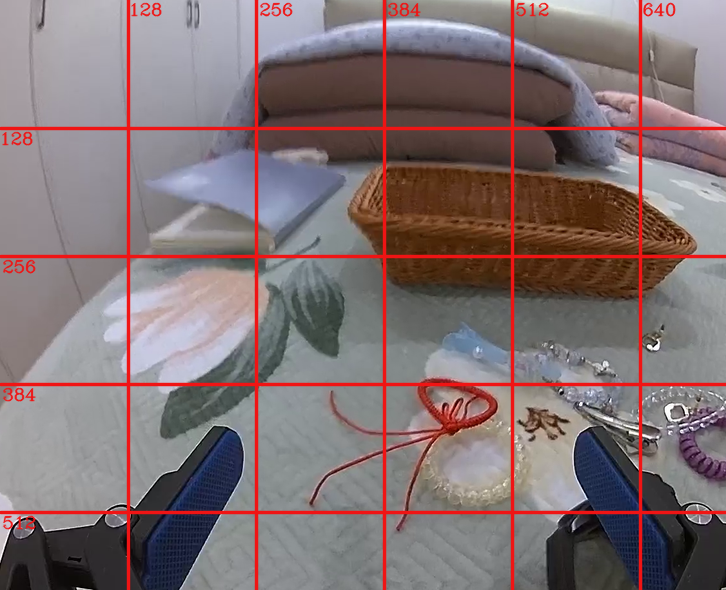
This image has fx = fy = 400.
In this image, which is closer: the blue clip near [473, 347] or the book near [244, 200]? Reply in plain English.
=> The blue clip, it seems.
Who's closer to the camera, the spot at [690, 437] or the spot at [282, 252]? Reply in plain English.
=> The spot at [690, 437] is nearer the lens.
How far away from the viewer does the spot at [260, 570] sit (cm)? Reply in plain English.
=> I'd estimate 13.1cm.
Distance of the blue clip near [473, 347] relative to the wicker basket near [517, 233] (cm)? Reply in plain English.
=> 8.2cm
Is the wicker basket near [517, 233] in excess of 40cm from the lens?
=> Nope.
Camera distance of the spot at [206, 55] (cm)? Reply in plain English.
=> The depth is 147.9cm.
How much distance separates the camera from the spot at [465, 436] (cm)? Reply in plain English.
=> I'd estimate 18.7cm.
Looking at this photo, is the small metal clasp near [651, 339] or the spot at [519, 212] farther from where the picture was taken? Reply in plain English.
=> Farther: the spot at [519, 212]
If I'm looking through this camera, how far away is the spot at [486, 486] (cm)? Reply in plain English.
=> Close to 16.0cm.
